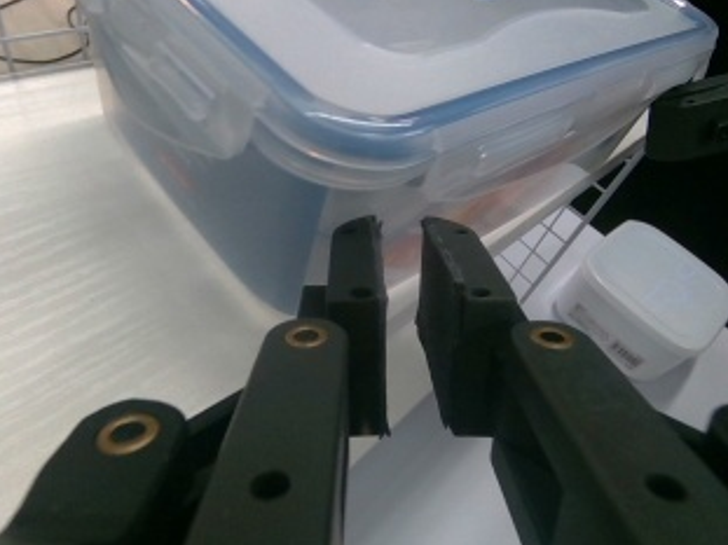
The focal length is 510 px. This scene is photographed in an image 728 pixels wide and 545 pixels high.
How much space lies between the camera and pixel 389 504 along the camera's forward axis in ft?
1.02

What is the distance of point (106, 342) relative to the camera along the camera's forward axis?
0.32 meters

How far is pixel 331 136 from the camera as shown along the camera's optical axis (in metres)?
0.10

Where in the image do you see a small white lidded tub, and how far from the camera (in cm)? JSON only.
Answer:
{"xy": [642, 295], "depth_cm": 40.1}

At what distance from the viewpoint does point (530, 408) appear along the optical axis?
0.07m

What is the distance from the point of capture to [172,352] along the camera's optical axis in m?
0.33

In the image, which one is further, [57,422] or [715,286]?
[715,286]

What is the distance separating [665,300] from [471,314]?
395 millimetres

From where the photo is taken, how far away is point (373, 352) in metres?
0.09

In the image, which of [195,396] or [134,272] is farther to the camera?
[134,272]

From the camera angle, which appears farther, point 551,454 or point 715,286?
point 715,286

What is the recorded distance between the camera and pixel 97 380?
0.30m

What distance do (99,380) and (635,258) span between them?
1.365ft

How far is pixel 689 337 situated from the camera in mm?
385

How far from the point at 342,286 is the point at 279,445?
1.48 inches

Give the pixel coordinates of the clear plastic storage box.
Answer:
[382,99]

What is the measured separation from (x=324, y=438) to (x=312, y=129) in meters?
0.07

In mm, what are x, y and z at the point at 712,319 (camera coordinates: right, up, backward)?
(282, -38, -407)

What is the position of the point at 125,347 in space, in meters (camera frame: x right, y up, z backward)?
(-0.152, -0.048, -0.322)
